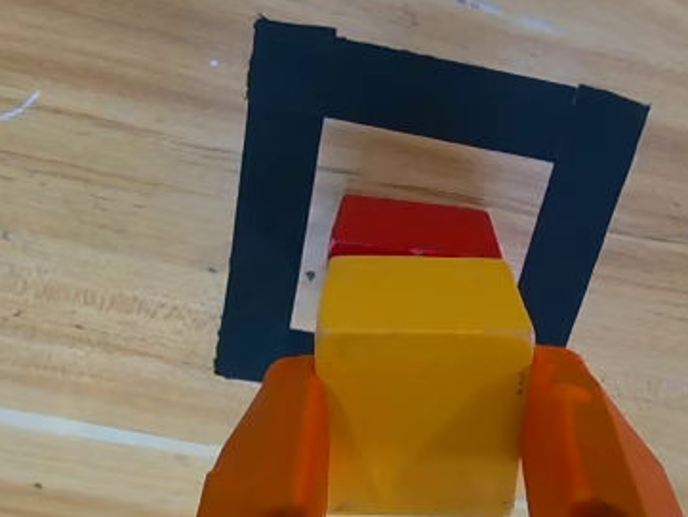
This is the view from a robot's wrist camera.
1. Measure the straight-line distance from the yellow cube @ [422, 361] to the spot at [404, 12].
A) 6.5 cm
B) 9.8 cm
B
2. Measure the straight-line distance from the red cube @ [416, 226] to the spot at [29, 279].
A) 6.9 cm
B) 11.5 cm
B
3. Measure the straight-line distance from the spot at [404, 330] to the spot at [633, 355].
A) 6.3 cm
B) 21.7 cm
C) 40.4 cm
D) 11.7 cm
D
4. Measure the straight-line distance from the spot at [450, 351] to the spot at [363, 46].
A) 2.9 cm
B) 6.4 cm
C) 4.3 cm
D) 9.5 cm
D
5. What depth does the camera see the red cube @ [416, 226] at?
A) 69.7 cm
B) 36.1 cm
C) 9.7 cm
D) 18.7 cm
D
